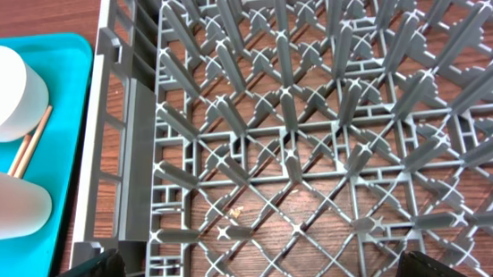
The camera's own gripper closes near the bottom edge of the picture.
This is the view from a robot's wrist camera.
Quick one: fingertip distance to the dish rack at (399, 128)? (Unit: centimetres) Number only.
23.9
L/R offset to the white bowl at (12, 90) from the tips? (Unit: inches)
11.3 to the left
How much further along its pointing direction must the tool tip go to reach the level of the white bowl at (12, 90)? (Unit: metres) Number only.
0.258
